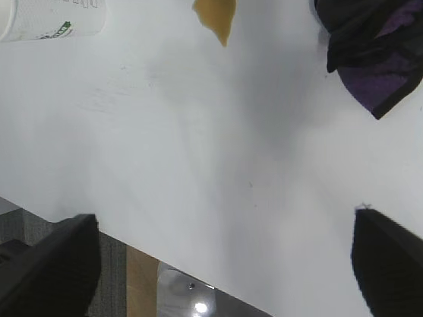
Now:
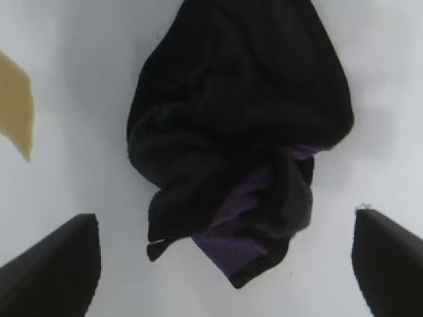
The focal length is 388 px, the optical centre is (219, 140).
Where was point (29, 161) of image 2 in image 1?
[225, 46]
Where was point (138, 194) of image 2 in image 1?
[303, 63]
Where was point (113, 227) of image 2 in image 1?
[280, 91]
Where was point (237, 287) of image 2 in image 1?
[377, 118]
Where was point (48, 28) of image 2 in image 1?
out of view
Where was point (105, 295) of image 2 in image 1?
[265, 145]
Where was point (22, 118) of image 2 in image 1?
[225, 15]
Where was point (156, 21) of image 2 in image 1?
out of view
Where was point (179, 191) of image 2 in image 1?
[355, 20]
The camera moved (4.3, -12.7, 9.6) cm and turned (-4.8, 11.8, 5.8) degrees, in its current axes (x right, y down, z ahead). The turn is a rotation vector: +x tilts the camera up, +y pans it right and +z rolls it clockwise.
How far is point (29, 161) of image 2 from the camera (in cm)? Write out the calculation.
Match in image 1: (225, 46)
Lens distortion: small
Without the rotation = (225, 46) rotated by (4.8, -11.8, -5.8) degrees = (132, 12)
Parallax in y = 12 - 161 = -149 px
Pixels from centre = 12 - 140 = -128 px
Depth = (focal length * move down - pixels from centre * move ahead) / parallax = (388 * (-12.7) - (-128) * 9.6) / (-149) = (-4927.6 - (-1228.8)) / (-149) = -3698.8 / (-149) = 24.8 cm
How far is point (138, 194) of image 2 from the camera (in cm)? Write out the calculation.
Match in image 1: (303, 63)
Lens distortion: small
Without the rotation = (303, 63) rotated by (4.8, -11.8, -5.8) degrees = (213, 26)
Parallax in y = 26 - 194 = -168 px
Pixels from centre = 26 - 140 = -114 px
Depth = (focal length * move down - pixels from centre * move ahead) / parallax = (388 * (-12.7) - (-114) * 9.6) / (-168) = (-4927.6 - (-1094.4)) / (-168) = -3833.2 / (-168) = 22.8 cm
